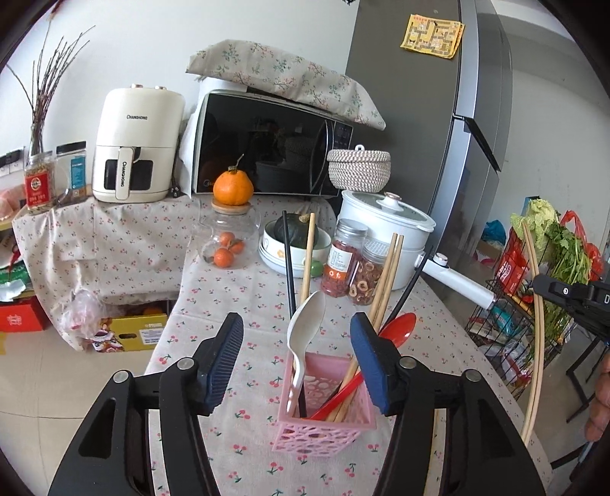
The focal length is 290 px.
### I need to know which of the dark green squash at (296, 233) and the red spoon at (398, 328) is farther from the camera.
The dark green squash

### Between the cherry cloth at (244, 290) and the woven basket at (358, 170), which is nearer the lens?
The cherry cloth

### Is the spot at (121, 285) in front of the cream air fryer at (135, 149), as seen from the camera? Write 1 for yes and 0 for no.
0

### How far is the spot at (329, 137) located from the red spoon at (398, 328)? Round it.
58 centimetres

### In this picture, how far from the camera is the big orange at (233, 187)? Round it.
42 centimetres

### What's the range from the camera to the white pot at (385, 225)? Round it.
43 centimetres

